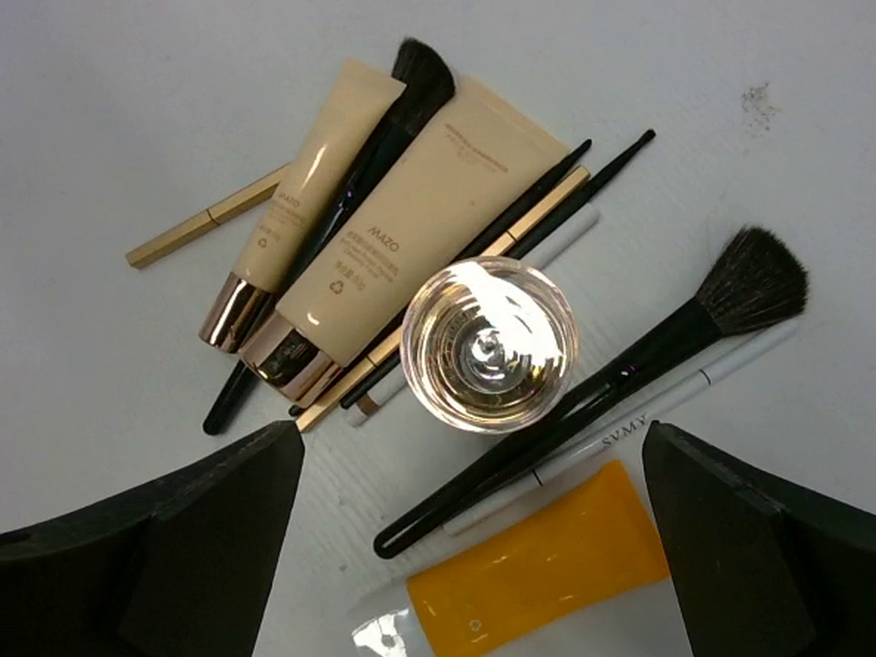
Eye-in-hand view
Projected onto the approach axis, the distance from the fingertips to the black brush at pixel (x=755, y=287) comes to 0.08 meters.
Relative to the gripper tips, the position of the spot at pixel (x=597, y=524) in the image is lower.
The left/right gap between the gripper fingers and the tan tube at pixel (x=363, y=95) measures 0.04 meters to the left.
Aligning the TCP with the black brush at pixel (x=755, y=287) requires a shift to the right.
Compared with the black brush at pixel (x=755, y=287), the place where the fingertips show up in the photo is lower.
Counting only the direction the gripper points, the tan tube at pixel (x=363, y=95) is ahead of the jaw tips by 0.14 meters.
